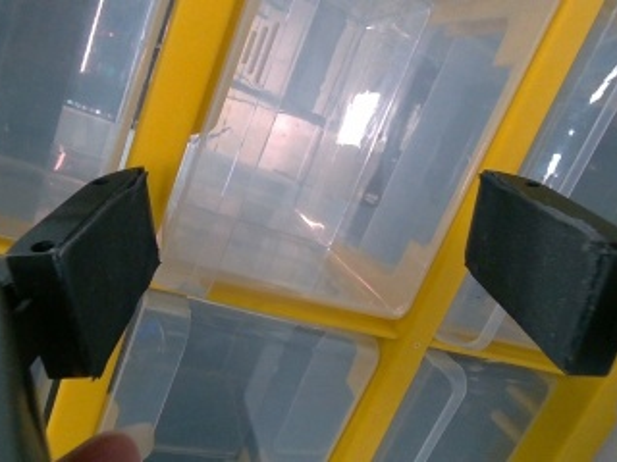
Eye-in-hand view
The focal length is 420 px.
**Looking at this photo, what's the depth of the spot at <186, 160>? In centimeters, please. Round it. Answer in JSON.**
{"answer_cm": 10}

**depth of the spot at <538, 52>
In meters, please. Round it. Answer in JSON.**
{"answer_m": 0.12}

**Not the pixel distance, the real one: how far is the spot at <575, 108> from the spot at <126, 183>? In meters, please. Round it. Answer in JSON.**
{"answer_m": 0.13}

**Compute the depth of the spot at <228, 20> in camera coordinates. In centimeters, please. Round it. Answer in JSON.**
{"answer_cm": 9}

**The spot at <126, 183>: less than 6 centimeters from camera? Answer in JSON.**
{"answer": false}

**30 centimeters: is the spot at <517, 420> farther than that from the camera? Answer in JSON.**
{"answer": false}

